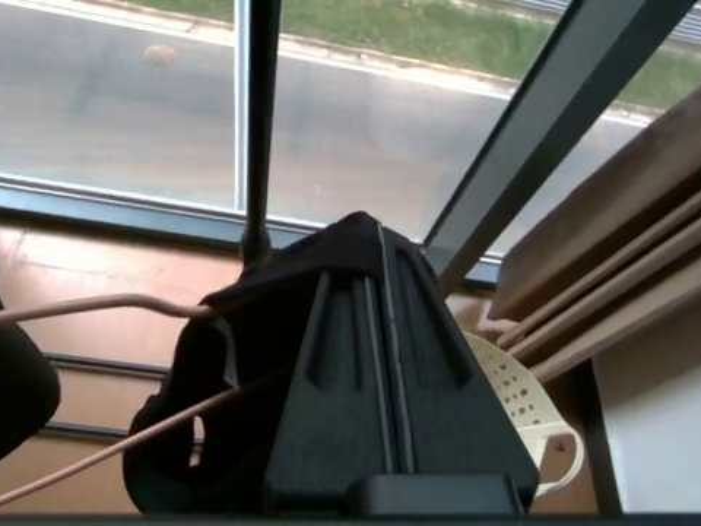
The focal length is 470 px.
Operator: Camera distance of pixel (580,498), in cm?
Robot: Approx. 124.5cm
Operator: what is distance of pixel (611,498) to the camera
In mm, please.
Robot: Approx. 1184mm
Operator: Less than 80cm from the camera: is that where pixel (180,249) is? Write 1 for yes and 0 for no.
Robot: 0
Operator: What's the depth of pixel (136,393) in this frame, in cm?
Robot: Approx. 112.3cm
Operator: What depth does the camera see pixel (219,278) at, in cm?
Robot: Approx. 132.8cm
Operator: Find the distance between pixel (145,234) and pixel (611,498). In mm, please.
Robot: Approx. 1417mm
